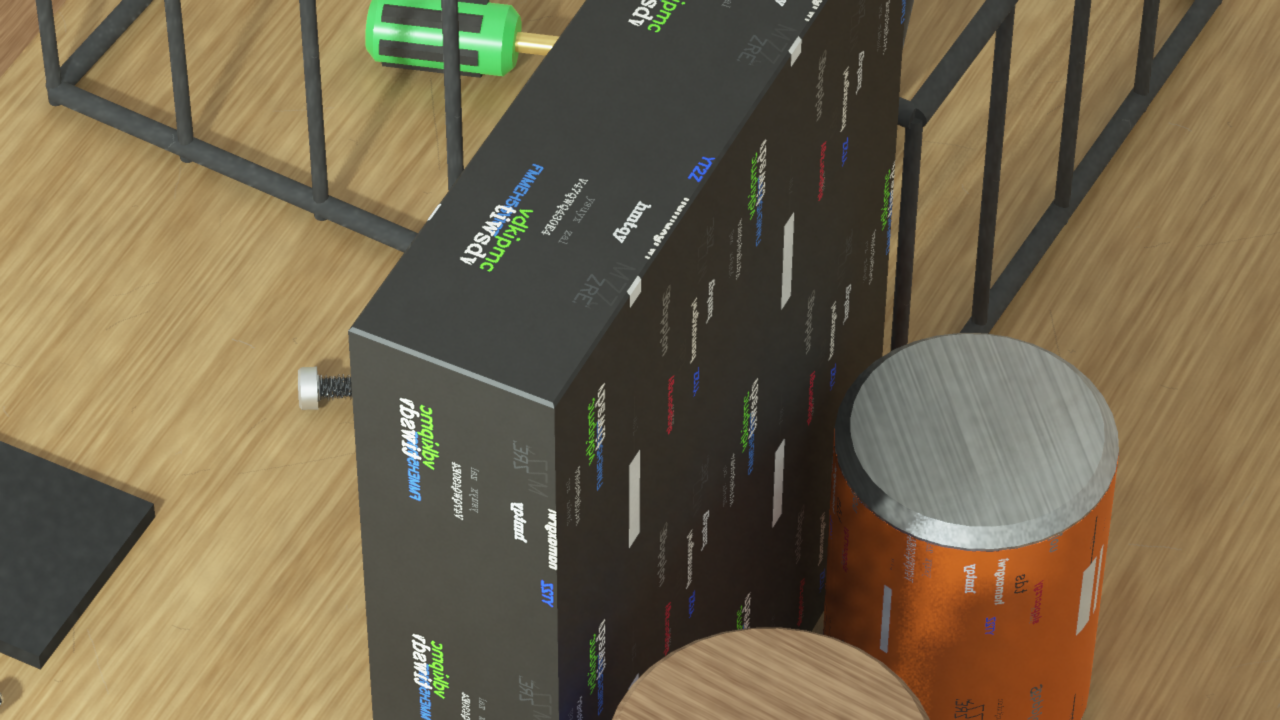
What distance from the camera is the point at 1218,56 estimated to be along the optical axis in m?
1.456

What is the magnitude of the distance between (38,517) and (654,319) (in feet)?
1.029

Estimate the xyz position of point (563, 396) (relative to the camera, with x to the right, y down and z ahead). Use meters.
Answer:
(-0.017, 0.008, 1.025)

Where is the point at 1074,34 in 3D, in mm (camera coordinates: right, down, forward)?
(126, -94, 1348)

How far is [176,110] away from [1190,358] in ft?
1.027

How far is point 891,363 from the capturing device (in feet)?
4.015

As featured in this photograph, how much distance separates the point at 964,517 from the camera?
118.9cm

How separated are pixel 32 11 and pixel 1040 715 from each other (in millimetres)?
1507

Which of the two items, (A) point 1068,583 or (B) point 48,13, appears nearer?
(A) point 1068,583

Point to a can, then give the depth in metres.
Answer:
[973, 525], 1.187 metres

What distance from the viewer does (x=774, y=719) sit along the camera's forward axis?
3.610 feet

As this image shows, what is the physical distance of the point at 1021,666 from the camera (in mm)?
1228

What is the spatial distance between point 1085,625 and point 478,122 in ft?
0.972

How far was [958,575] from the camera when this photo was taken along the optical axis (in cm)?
119.6

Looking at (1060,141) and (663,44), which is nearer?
(663,44)

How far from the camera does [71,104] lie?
4.697ft

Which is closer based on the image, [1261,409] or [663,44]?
[663,44]

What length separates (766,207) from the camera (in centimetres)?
111.9
